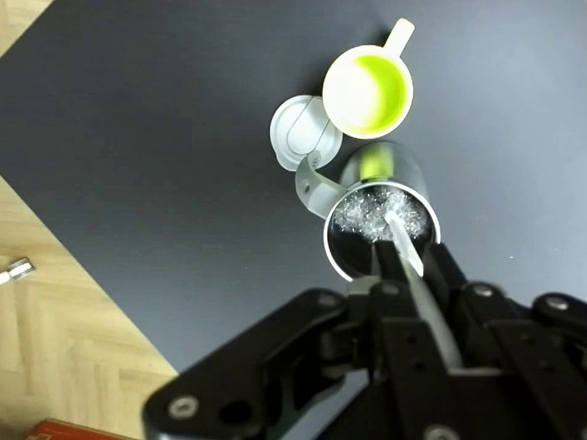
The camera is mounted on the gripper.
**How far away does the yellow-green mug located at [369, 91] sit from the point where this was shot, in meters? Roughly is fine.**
about 0.50 m

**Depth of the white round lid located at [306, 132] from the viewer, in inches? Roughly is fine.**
about 21 in

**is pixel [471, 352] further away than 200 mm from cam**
no

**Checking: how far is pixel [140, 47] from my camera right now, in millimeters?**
about 548 mm

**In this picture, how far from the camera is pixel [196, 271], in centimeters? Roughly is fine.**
about 62 cm

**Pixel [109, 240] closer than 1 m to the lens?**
yes

